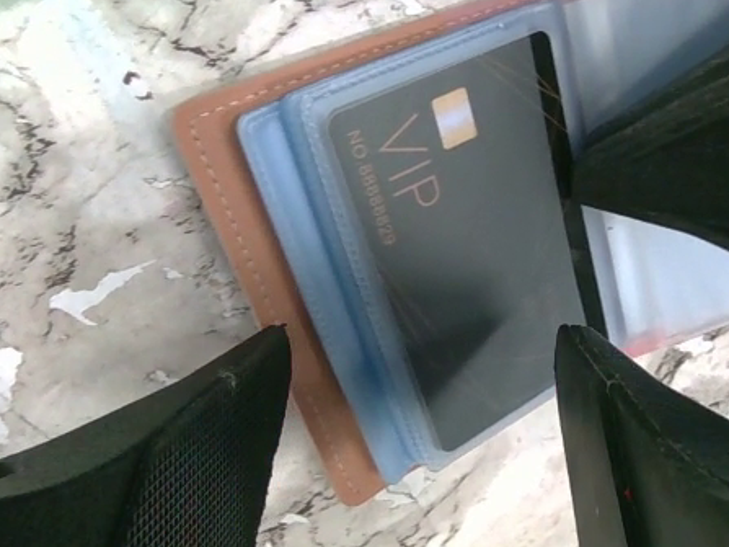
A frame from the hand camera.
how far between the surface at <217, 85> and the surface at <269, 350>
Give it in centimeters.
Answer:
roughly 5 centimeters
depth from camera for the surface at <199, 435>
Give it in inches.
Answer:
Close to 4 inches.
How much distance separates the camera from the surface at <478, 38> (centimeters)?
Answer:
Its depth is about 14 centimeters.
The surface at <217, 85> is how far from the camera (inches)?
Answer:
Roughly 6 inches from the viewpoint.
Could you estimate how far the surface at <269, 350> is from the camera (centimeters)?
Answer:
Somewhere near 13 centimeters.
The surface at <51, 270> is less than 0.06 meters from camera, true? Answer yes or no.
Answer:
No
